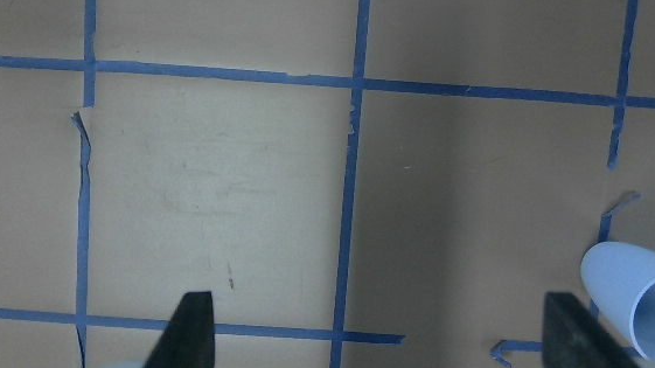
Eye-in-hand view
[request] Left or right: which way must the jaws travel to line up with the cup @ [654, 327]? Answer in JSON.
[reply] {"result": "right"}
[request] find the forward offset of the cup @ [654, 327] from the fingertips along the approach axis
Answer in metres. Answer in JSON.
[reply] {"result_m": 0.282}
